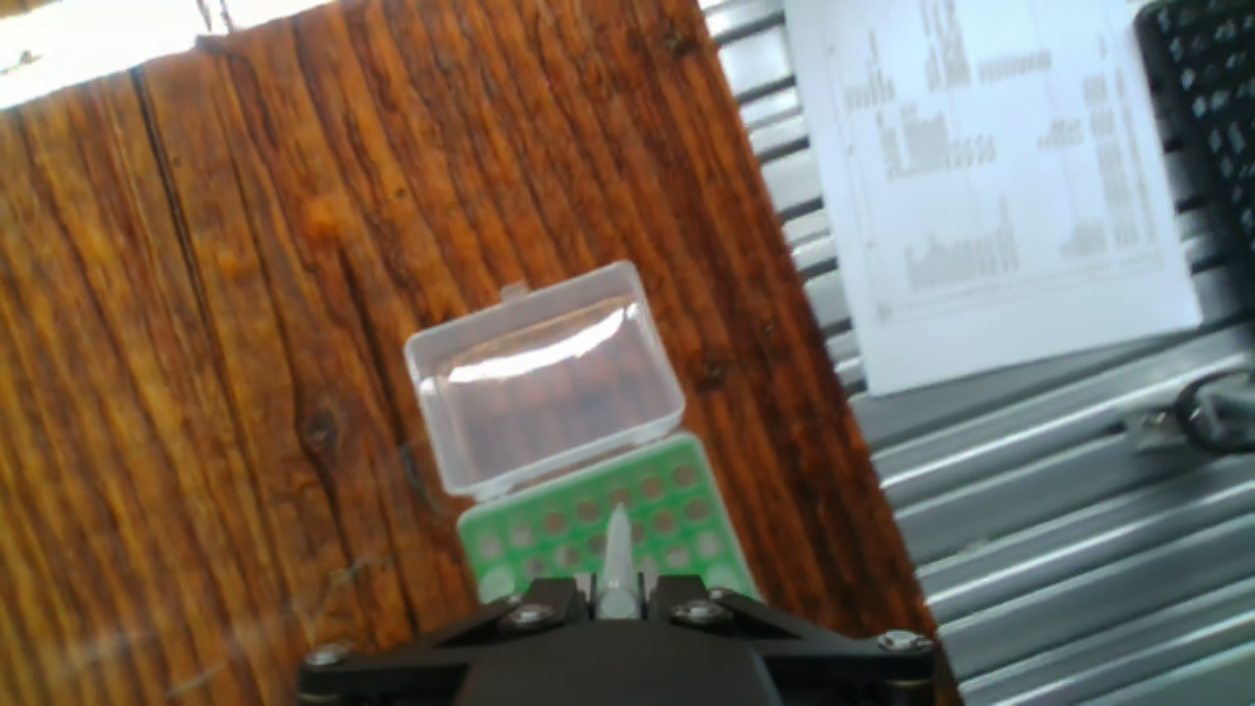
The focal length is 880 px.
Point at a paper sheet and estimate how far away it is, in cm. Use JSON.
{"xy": [977, 97], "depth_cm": 55.5}
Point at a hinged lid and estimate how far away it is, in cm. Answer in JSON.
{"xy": [546, 385], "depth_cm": 51.5}
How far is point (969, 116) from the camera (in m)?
0.555
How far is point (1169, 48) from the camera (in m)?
0.541
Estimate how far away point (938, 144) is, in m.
0.554
